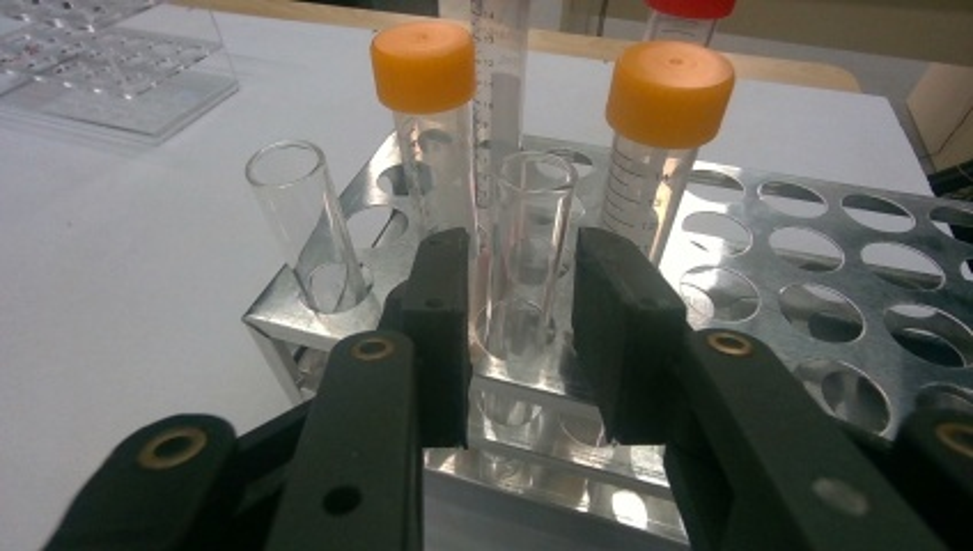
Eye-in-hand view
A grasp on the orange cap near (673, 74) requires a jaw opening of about 0.8 in.
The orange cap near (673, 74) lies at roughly 3.3 in from the camera.
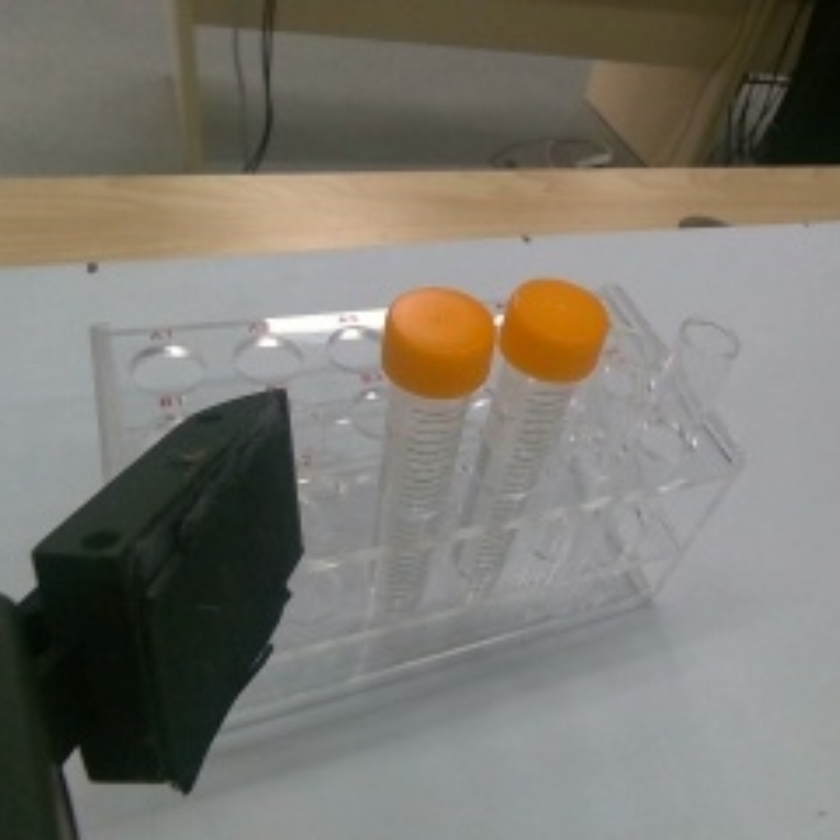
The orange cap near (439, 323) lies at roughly 5.5 in from the camera.
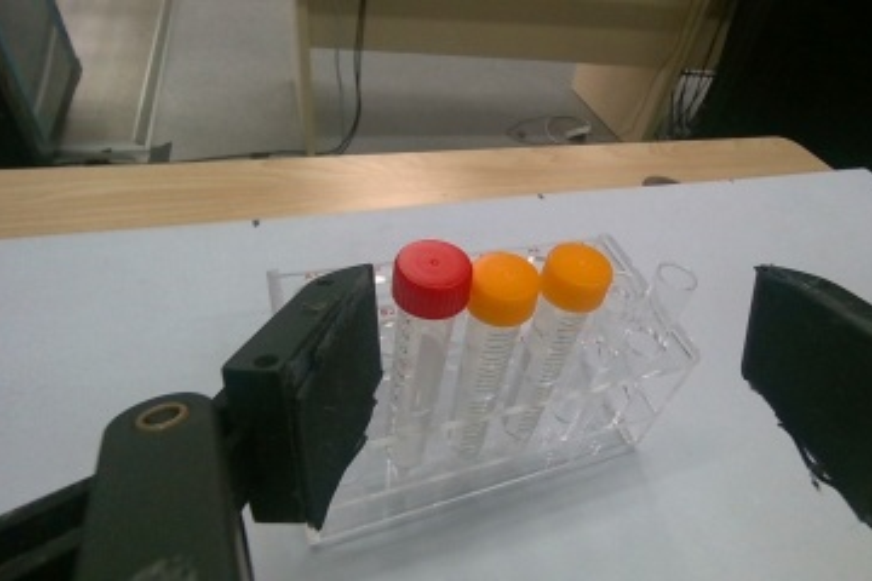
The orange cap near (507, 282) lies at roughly 5.8 in from the camera.
